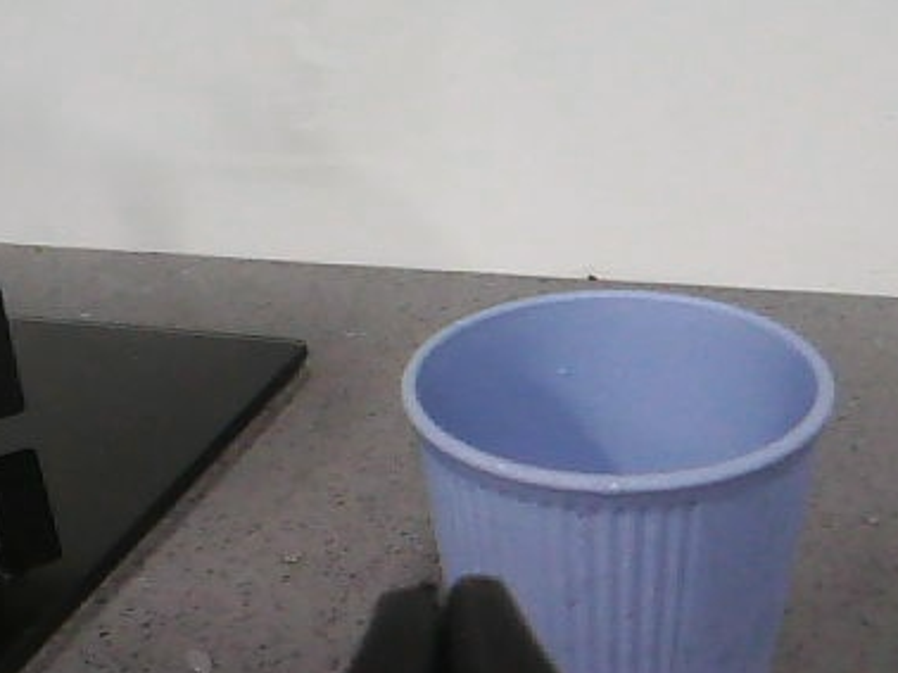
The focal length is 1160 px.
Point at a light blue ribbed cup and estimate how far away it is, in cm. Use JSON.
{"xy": [618, 521], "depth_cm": 19.4}
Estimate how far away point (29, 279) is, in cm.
58.8
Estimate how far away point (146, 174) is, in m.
0.599
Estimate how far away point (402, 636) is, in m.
0.100
